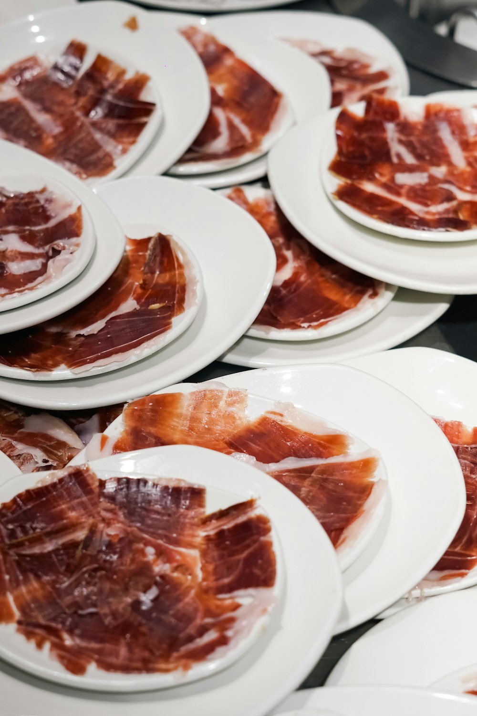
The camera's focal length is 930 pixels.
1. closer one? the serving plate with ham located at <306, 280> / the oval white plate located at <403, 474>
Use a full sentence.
Looking at the serving plate with ham located at <306, 280> and the oval white plate located at <403, 474>, what sits nearer the lens is the oval white plate.
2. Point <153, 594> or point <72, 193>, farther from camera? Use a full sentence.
Given point <153, 594> and point <72, 193>, the farther one from the lens is point <72, 193>.
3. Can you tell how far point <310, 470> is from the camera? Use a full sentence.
Point <310, 470> is at a depth of 568 mm.
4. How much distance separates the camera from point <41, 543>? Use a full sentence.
Point <41, 543> lies at roughly 518 mm from the camera.
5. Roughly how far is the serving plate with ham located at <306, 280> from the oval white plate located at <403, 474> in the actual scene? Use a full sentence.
The Euclidean distance from the serving plate with ham located at <306, 280> to the oval white plate located at <403, 474> measures 183 mm.
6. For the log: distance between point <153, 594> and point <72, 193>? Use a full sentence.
The real-world distance between point <153, 594> and point <72, 193> is approximately 292 mm.
